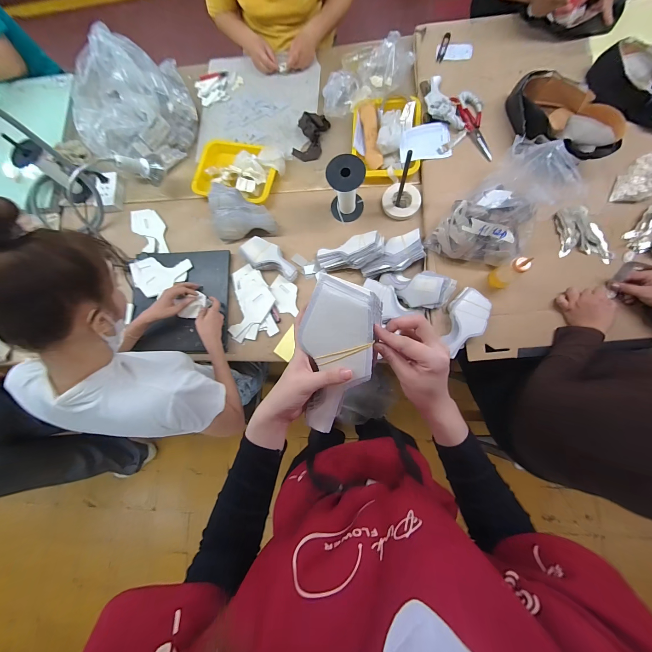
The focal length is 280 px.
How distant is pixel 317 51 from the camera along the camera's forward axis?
3.067ft

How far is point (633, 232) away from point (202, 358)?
1226 mm

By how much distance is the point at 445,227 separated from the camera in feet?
2.325

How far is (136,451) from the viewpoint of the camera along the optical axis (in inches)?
52.47

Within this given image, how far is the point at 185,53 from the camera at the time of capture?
1365mm

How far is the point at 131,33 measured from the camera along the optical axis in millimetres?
1440

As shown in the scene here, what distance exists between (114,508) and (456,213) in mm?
1976

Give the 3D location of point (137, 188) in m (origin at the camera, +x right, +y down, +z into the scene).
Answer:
(-0.626, -0.456, 0.922)

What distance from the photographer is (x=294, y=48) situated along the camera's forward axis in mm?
885

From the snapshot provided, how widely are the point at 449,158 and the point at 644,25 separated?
63.1cm

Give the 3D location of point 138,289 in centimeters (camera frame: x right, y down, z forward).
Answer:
(-56.7, -10.9, 84.0)

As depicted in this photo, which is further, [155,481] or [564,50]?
[155,481]

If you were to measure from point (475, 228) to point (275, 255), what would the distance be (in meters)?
0.525

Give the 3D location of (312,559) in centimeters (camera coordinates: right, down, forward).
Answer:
(-1.2, 22.1, 26.3)

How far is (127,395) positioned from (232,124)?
89.0cm

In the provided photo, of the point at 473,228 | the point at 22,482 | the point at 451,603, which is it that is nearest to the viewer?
the point at 451,603

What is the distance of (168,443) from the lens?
1486 millimetres

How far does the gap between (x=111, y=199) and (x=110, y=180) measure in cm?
6.5

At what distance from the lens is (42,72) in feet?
3.420

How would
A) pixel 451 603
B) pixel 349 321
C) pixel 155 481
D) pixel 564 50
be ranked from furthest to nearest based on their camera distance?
pixel 155 481 → pixel 564 50 → pixel 349 321 → pixel 451 603

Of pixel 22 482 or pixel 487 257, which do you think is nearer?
pixel 487 257

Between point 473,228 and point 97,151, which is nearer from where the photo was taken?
point 473,228

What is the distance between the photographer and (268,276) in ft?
2.717
